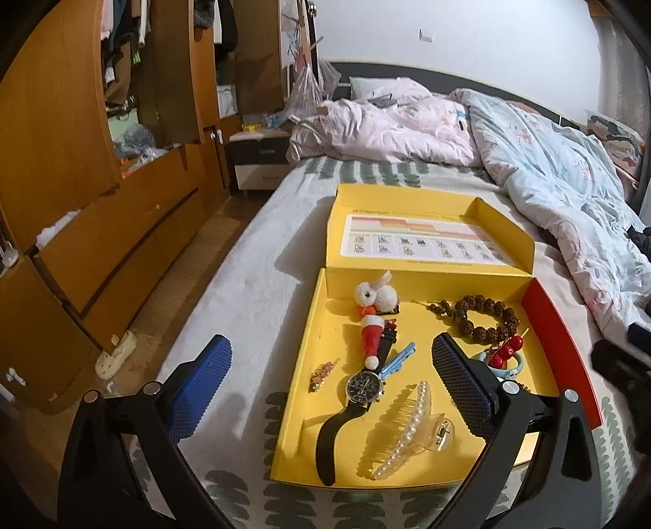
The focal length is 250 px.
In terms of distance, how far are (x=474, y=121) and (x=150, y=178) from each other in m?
1.291

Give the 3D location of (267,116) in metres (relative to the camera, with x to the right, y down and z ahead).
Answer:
(-0.408, -1.012, 1.473)

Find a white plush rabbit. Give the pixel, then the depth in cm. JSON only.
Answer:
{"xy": [374, 293], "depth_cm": 30.6}

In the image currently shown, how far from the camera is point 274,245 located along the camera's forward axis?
0.448 meters

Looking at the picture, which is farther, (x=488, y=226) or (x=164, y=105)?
(x=164, y=105)

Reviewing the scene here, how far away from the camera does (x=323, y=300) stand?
0.323 metres

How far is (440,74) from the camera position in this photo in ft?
3.672

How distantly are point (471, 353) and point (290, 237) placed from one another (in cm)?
35.7

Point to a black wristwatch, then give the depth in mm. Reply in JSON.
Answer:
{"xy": [354, 403], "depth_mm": 223}

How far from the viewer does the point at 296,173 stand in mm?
782

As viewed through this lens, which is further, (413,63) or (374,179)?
(413,63)

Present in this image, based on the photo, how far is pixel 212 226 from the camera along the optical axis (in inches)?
52.85

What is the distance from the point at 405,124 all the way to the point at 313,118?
356 mm

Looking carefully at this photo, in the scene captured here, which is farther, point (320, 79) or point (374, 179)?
point (320, 79)

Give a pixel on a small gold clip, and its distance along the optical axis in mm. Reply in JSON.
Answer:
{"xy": [324, 372], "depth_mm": 252}

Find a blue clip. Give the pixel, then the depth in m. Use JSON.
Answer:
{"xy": [397, 358], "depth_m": 0.255}

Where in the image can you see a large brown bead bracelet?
[488,320]

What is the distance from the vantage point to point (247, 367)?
0.262 m

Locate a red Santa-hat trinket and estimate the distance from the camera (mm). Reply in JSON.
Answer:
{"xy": [372, 336], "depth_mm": 269}

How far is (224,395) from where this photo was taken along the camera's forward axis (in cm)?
23.4

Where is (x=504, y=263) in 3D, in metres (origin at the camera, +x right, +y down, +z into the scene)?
(0.281, -0.003, 0.326)

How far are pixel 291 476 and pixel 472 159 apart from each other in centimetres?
103.6

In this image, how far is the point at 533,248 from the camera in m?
0.289
